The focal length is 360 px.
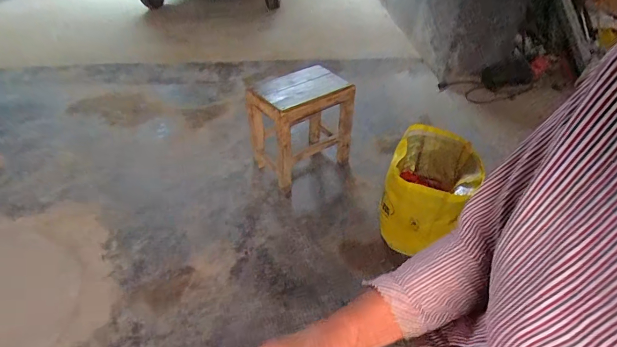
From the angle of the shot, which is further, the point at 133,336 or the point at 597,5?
the point at 597,5

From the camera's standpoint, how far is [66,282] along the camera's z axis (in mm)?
858

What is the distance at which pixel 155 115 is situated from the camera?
4.607 ft

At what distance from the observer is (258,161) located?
3.824 ft

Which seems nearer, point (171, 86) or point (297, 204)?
point (297, 204)

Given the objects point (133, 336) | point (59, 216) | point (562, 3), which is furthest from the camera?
point (562, 3)

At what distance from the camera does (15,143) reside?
127.4cm

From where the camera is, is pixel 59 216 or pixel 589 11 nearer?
pixel 59 216

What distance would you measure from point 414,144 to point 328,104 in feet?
0.869

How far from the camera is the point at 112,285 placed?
84.6 centimetres

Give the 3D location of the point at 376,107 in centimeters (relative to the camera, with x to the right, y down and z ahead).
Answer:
(28.3, -27.5, 148.7)

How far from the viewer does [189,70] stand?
1.533 m

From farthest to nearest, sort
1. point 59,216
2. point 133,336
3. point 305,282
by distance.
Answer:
point 59,216 → point 305,282 → point 133,336

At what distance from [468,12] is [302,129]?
83.4 cm

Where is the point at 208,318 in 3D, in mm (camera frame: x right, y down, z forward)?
(-228, 330, 806)

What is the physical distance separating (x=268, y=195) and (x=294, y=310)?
387 millimetres

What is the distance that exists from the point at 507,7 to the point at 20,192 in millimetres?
1910

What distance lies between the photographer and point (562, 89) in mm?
1519

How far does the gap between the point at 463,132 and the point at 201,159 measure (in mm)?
1065

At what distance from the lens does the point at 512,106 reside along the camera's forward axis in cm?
151.3

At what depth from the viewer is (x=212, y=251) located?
91.3 centimetres

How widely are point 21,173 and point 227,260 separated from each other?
79.0 centimetres

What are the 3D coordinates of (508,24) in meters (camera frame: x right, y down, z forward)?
(0.817, -0.611, 1.451)
